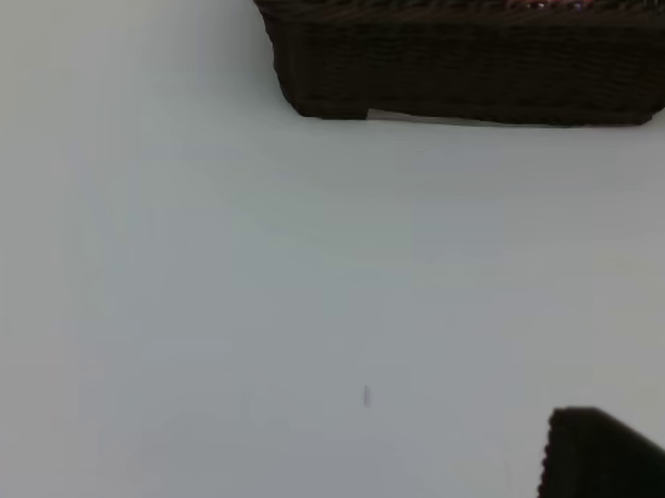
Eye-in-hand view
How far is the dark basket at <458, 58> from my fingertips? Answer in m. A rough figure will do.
Roughly 0.40m.

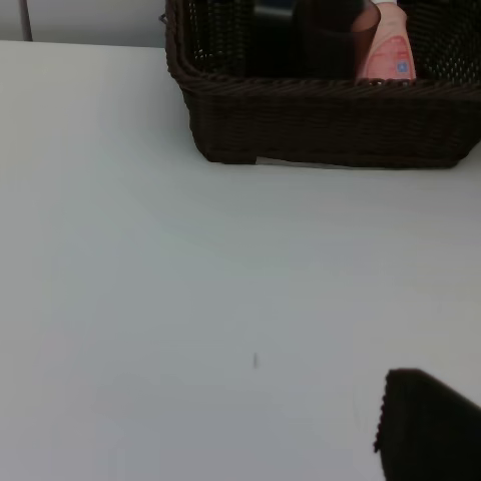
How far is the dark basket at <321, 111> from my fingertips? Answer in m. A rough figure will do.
Roughly 0.39m.

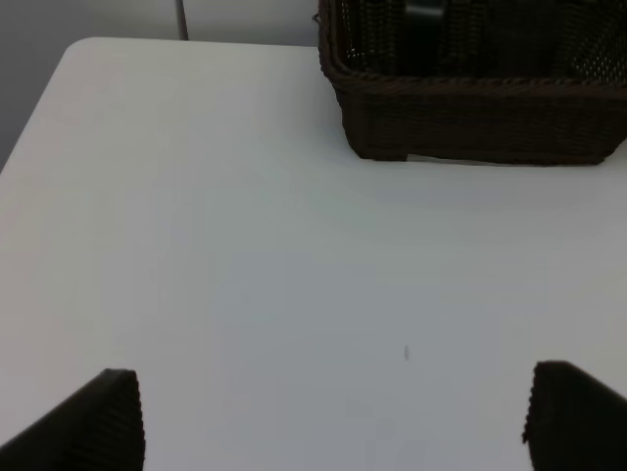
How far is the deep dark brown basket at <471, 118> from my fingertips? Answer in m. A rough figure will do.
Roughly 0.40m.

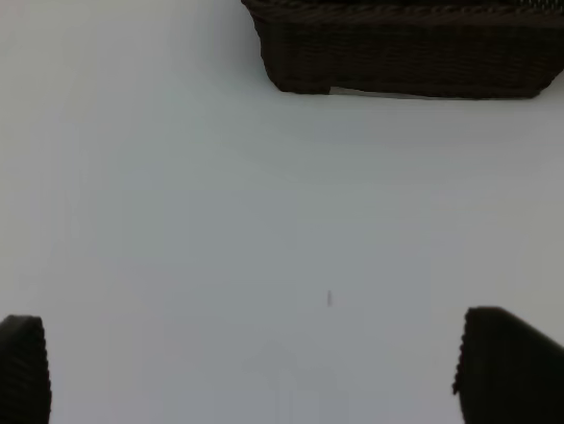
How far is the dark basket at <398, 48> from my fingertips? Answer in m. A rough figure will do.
Roughly 0.40m.

